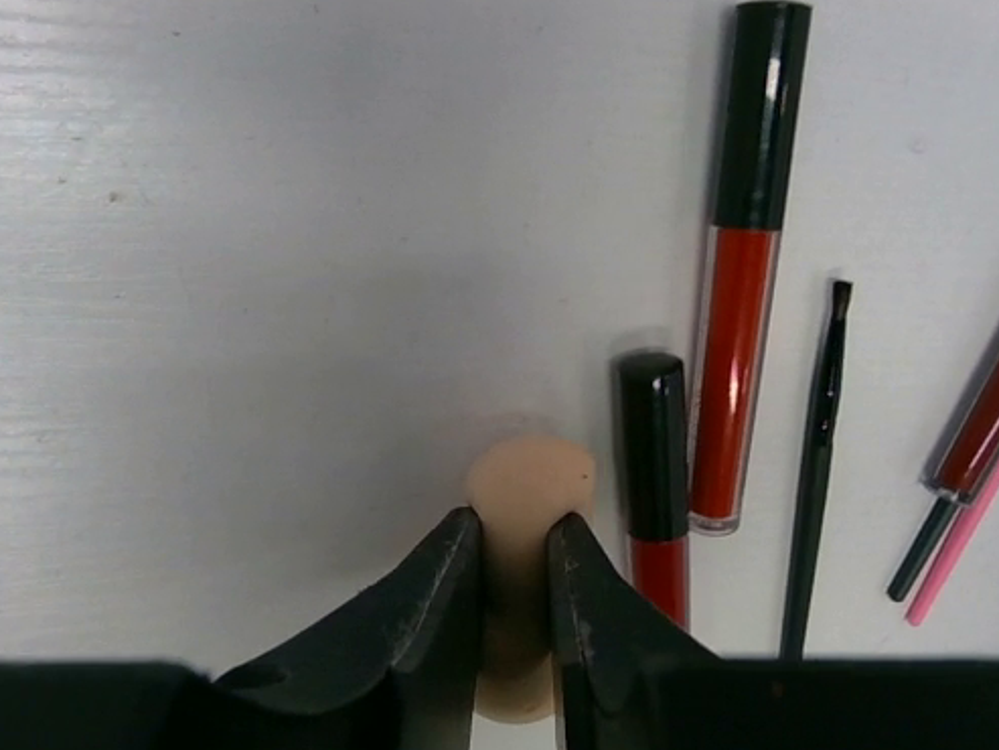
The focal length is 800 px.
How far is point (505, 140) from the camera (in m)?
0.133
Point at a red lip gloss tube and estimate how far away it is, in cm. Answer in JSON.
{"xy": [769, 53], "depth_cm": 13.1}
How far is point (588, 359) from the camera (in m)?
0.154
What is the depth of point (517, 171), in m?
0.135
